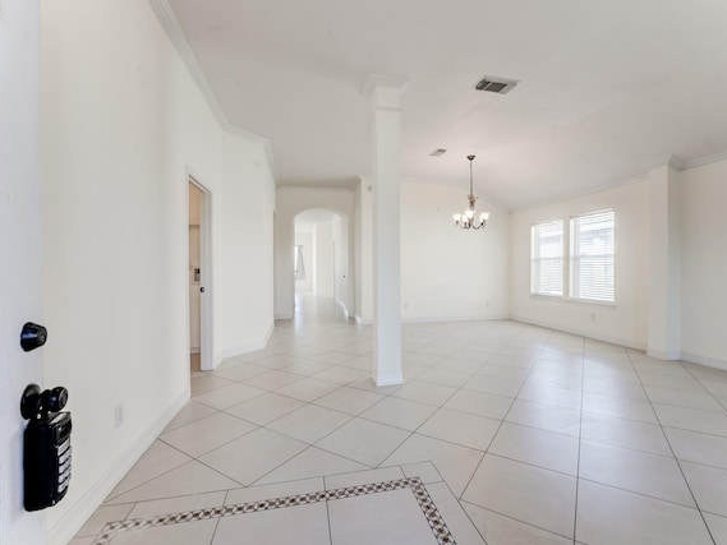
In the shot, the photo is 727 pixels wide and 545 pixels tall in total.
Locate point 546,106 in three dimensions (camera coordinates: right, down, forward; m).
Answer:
(2.06, -1.87, 3.73)

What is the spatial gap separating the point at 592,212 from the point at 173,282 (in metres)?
6.05

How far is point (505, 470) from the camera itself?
196cm

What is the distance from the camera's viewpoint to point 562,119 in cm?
401

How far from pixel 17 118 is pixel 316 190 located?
7348 millimetres

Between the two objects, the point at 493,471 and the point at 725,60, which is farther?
the point at 725,60

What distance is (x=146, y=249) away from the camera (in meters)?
2.29

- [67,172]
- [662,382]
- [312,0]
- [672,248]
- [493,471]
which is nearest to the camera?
[67,172]

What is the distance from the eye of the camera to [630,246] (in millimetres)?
4821

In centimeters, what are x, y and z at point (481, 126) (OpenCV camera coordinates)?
(154, -190, 435)

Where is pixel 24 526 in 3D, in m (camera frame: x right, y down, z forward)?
(-0.71, 0.53, 0.74)

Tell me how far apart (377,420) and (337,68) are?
3.09 meters

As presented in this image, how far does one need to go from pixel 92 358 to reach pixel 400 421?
1.98m

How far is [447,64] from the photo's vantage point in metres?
3.03

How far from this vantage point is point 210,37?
2.75m

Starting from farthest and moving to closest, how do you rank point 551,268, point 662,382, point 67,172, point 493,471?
point 551,268
point 662,382
point 493,471
point 67,172

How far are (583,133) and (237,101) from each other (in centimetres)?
423

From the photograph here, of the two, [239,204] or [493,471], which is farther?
[239,204]

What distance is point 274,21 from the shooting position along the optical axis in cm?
256

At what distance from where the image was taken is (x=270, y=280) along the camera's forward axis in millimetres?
5775

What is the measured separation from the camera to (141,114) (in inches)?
87.8

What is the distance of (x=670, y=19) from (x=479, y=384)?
10.9 feet

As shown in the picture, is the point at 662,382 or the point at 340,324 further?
the point at 340,324
